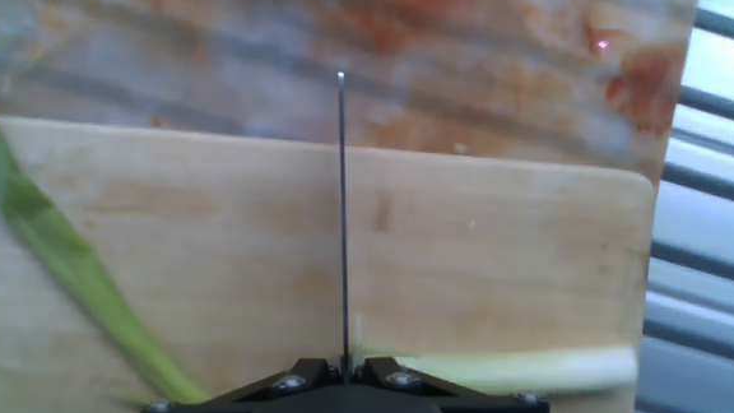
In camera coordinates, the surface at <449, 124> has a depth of 29 cm.
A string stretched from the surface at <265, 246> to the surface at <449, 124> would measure 11 cm.
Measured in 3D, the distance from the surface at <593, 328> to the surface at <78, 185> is 25 cm.
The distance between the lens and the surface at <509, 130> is 29 cm.
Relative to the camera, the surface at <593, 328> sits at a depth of 28 cm.
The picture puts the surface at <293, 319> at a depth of 27 cm.
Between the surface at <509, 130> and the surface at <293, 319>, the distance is 14 cm.
